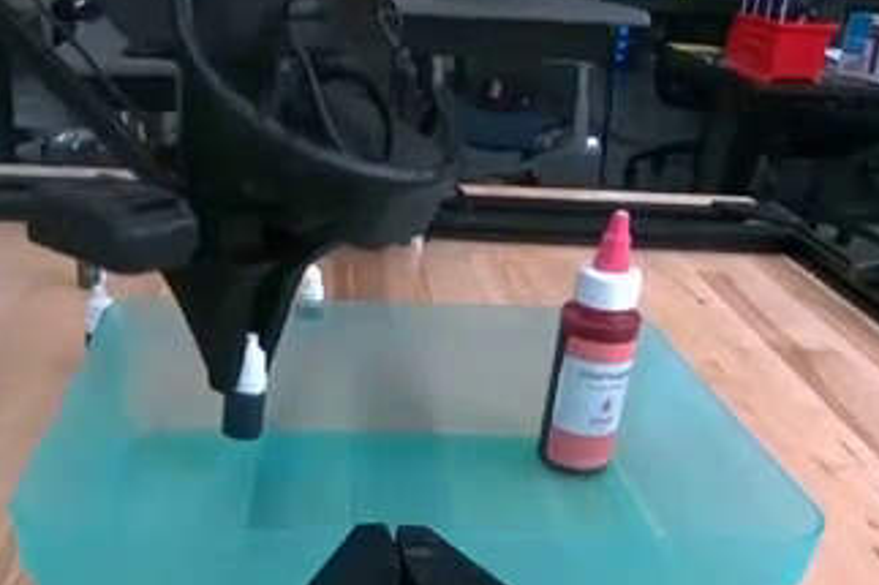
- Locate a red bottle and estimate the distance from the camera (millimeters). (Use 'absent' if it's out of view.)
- column 594, row 352, 386mm
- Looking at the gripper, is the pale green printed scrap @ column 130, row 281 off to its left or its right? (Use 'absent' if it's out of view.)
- absent
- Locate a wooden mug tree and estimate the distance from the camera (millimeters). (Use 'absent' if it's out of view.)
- absent
